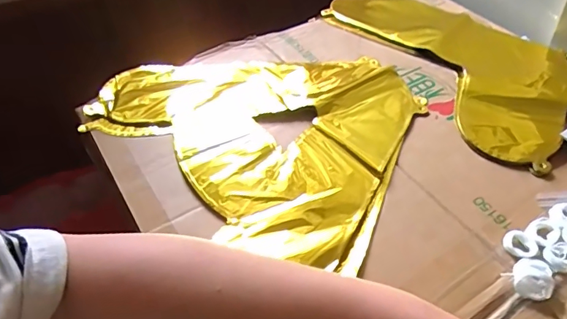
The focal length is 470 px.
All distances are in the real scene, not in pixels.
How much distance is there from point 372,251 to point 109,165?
297mm

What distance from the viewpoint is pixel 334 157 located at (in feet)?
1.597

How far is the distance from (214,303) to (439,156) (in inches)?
13.03

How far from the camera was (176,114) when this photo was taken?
1.821 ft

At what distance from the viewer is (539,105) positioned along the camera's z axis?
534 mm

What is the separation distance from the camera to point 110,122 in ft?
1.853

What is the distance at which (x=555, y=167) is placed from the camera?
18.82 inches

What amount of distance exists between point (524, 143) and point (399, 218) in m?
0.184

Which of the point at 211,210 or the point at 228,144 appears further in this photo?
the point at 228,144

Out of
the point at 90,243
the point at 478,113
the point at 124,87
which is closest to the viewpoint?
the point at 90,243

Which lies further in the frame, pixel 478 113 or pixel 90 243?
pixel 478 113

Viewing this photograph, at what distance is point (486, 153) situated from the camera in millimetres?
491

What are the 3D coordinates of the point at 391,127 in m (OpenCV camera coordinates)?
(0.123, -0.037, 0.522)

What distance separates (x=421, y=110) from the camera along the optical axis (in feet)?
1.804

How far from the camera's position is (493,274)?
0.390m

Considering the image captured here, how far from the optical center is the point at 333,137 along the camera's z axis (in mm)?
507

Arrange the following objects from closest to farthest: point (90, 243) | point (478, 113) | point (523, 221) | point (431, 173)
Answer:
point (90, 243), point (523, 221), point (431, 173), point (478, 113)

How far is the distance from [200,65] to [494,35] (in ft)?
1.434

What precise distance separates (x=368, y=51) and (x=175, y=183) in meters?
0.326

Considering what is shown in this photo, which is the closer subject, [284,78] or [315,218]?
[315,218]

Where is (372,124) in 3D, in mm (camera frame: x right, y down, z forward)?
(101, -40, 519)

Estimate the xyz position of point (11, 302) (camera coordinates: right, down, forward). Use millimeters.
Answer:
(-126, 67, 229)

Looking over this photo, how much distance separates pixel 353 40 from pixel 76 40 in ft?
2.284
